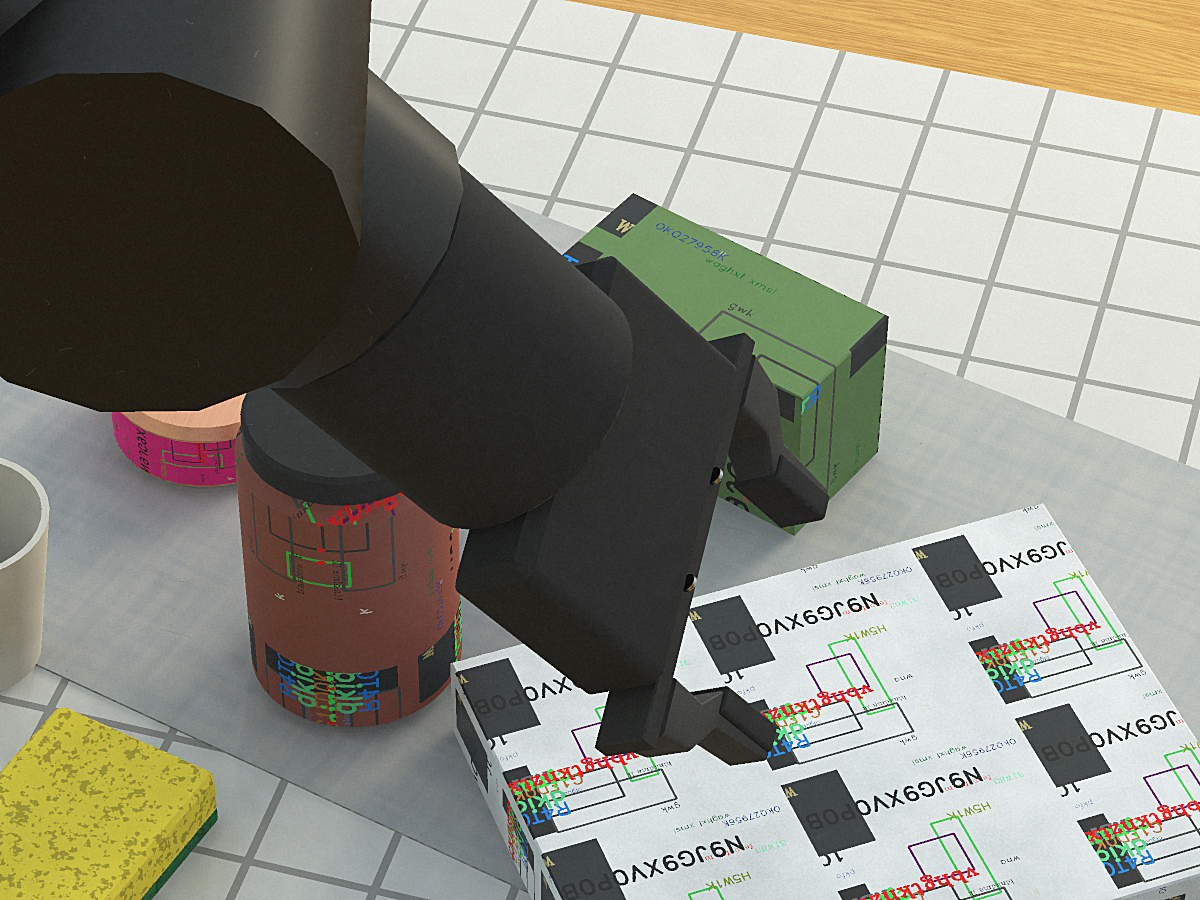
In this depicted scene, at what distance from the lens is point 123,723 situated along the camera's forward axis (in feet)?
4.985

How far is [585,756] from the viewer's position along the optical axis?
4.768 ft

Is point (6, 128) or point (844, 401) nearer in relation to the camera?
point (6, 128)

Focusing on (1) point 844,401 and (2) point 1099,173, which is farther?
(2) point 1099,173

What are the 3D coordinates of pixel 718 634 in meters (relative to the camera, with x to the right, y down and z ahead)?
(0.047, 0.073, 1.500)

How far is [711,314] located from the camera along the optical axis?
1.576 m

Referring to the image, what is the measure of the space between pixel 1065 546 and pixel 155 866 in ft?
1.276

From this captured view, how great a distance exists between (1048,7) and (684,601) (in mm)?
2004

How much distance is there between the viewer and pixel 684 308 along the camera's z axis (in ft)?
5.180

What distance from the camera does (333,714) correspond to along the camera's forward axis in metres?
1.505

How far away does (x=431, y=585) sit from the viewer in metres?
1.475

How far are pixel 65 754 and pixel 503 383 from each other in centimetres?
58.0

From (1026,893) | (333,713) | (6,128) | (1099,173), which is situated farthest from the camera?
(1099,173)

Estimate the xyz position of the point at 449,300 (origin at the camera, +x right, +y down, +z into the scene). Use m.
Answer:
(-0.037, -0.036, 0.923)

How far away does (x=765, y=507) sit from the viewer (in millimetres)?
1072

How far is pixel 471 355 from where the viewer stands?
0.931 meters

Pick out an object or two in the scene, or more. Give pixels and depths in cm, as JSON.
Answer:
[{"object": "jar", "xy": [339, 576], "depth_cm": 144.9}]

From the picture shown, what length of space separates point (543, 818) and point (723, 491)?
0.227 metres
